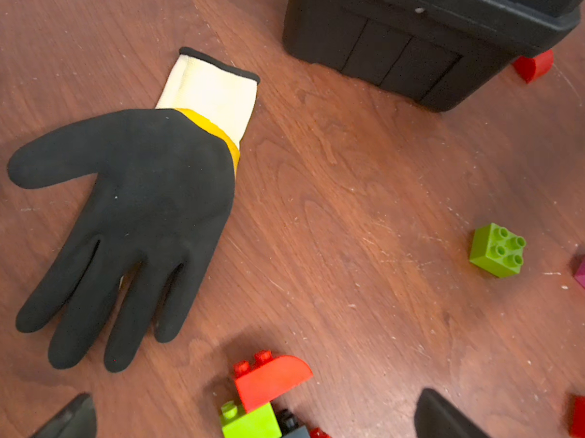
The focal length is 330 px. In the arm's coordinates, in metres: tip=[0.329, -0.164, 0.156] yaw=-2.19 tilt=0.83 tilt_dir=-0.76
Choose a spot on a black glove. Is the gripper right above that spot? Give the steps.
Black glove: at (143, 220)
Going straight down, the gripper lands at: (228, 368)
Gap right in the image ≈ -0.065 m
Gap up in the image ≈ 0.094 m
Image right, in the arm's axes = (cos(yaw), sin(yaw)) = (cos(-2.19), sin(-2.19)) = (-0.580, -0.814)
Image up, in the arm's axes = (-sin(yaw), cos(yaw)) = (0.814, -0.580)
Move = gap right × image right + gap up × image up = -0.065 × (-0.580, -0.814) + 0.094 × (0.814, -0.580) = (0.114, -0.002) m
New position = tip + move = (0.329, -0.164) + (0.114, -0.002) = (0.443, -0.166) m
Length of the move = √(0.114² + (-0.002)²) = 0.114 m
Lined up (within 0.02 m)? 0.114 ≥ 0.02, so no
